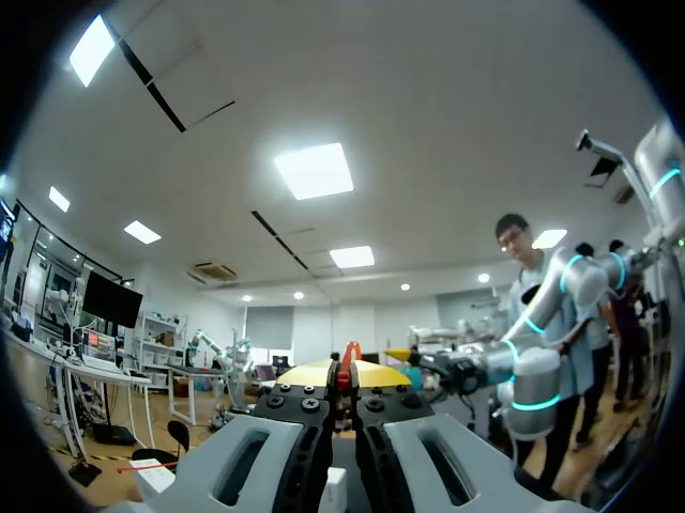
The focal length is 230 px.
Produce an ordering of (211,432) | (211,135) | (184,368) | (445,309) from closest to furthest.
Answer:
(211,135) → (211,432) → (184,368) → (445,309)

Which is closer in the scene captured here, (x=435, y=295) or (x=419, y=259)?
(x=419, y=259)

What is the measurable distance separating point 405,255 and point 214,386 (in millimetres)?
4100

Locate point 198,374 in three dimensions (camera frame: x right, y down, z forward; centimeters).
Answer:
(-192.1, 141.6, 220.2)

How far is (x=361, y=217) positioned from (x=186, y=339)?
4.536m

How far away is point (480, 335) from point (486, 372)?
2020 millimetres

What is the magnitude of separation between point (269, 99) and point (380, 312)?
188.34 inches

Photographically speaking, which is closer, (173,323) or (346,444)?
(346,444)

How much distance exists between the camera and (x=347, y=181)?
1.998m

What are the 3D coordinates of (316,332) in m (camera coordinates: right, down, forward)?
(-0.762, 1.647, 5.272)

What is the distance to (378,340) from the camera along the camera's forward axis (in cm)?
498.9

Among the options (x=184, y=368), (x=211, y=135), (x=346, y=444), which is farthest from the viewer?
(x=184, y=368)

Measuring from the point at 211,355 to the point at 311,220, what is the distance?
4.115 metres

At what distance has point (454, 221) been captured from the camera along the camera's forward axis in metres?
2.711

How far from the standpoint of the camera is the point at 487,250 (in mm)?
3497

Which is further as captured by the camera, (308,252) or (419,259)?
(419,259)

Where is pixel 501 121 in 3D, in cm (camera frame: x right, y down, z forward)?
(127.1, -119.1, 126.9)

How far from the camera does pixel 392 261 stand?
3.754 meters

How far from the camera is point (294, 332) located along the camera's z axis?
5.340m

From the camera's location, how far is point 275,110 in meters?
1.297

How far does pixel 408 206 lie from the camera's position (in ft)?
7.988

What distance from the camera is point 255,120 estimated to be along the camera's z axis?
4.409 feet

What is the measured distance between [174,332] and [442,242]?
540.4cm
